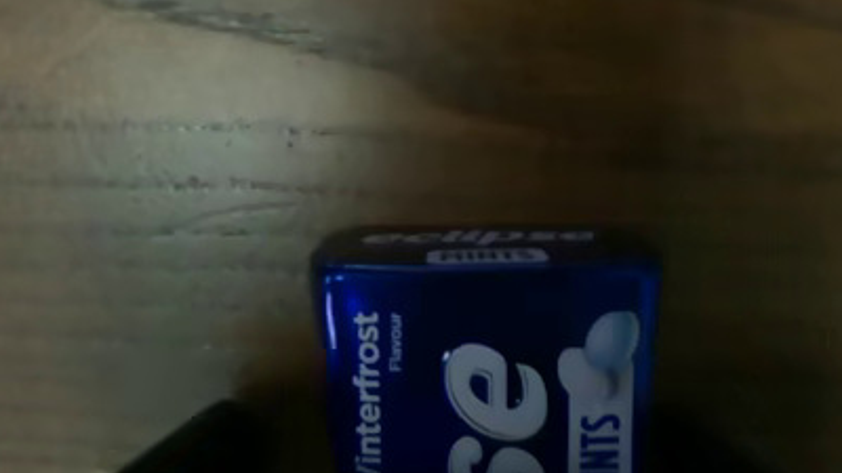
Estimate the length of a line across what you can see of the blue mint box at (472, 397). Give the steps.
Actual span ≈ 3.6 cm
Opposite edges: (329, 397), (647, 397)
Span in the image = 647 - 329 = 318 px
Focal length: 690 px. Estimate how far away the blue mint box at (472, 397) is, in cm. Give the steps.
Distance = focal length × actual span / span in the image = 690 × 3.6 / 318 = 7.8 cm
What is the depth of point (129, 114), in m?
0.095
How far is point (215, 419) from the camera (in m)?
0.089
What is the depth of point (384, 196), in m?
0.097
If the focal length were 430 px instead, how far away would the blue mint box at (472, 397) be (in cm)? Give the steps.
Distance = focal length × actual span / span in the image = 430 × 3.6 / 318 = 4.9 cm
